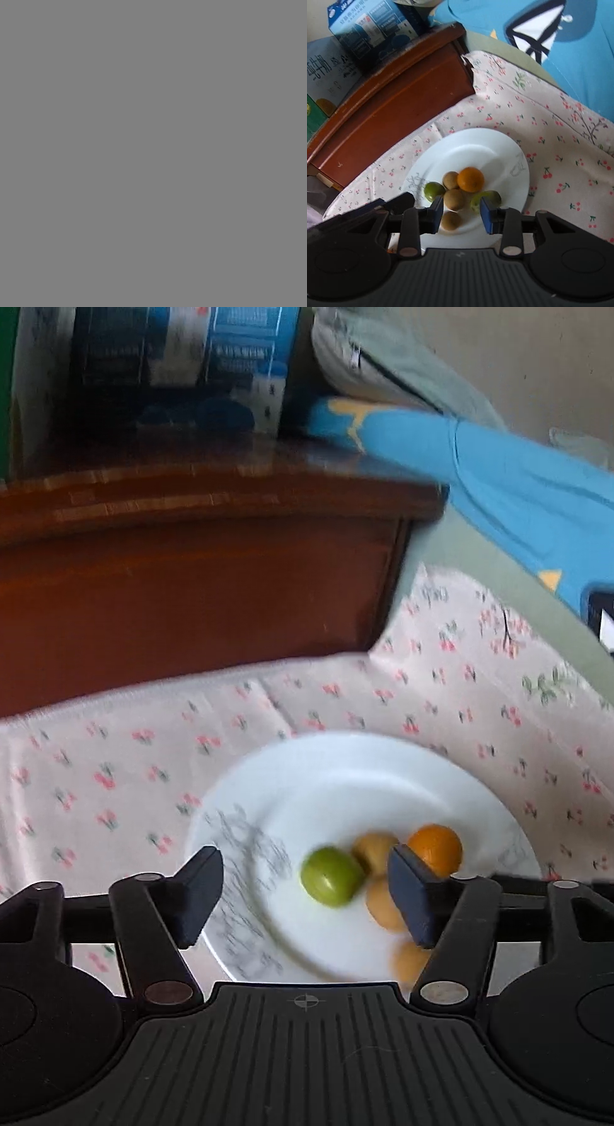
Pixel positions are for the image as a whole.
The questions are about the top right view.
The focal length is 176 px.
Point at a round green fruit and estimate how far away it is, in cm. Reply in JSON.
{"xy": [434, 190], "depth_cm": 23.8}
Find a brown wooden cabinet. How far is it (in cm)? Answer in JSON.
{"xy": [387, 106], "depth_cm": 32.4}
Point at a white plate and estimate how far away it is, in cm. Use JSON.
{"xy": [486, 146], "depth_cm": 26.8}
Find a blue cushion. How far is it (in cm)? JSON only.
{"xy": [592, 61], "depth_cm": 9.1}
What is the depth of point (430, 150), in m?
0.315
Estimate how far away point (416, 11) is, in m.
0.368
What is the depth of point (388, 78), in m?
0.277
